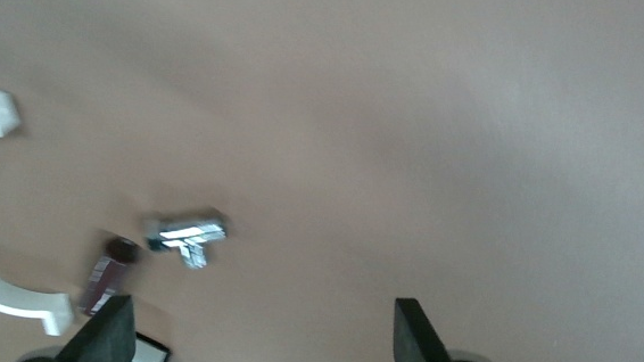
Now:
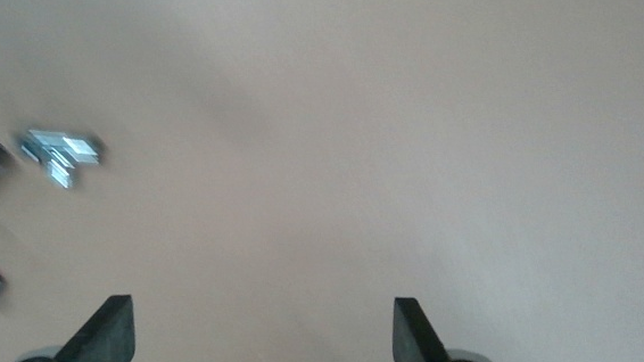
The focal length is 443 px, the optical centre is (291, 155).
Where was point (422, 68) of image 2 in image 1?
[541, 59]
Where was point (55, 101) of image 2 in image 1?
[164, 188]
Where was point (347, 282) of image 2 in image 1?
[491, 281]
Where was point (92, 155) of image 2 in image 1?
[218, 231]
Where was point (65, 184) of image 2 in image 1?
[202, 264]
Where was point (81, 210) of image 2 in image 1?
[220, 277]
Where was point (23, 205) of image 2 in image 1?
[165, 285]
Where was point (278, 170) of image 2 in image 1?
[403, 197]
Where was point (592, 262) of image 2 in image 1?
out of view
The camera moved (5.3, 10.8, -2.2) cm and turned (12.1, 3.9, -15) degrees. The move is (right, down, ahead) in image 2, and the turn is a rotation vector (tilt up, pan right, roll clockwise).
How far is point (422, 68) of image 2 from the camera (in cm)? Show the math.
In image 1: (541, 59)
Lens distortion: small
Without the rotation = (541, 59) rotated by (-12.1, -3.9, 15) degrees = (505, 215)
Disparity in y = 215 − 68 = 147 px
Pixels from centre = 215 − 155 = 60 px
Depth = (focal length × move down − pixels from centre × move ahead) / disparity = (443 × 10.8 − 60 × (-2.2)) / 147 = (4784.4 − (-132)) / 147 = 4916.4 / 147 = 33.4 cm
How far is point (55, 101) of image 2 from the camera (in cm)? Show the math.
In image 1: (164, 188)
Lens distortion: small
Without the rotation = (164, 188) rotated by (-12.1, -3.9, 15) degrees = (109, 245)
Disparity in y = 245 − 101 = 144 px
Pixels from centre = 245 − 155 = 90 px
Depth = (focal length × move down − pixels from centre × move ahead) / disparity = (443 × 10.8 − 90 × (-2.2)) / 144 = (4784.4 − (-198)) / 144 = 4982.4 / 144 = 34.6 cm
